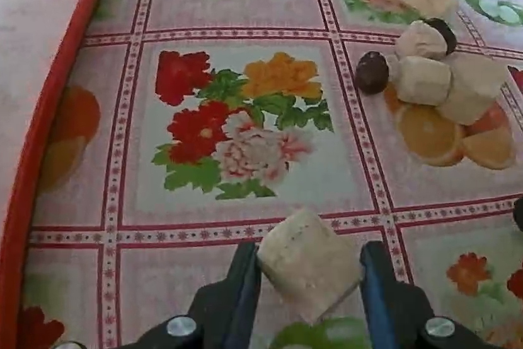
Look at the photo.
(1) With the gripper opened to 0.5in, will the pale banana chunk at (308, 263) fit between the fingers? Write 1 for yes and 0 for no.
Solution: 0
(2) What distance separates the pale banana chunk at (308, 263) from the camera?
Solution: roughly 0.103m
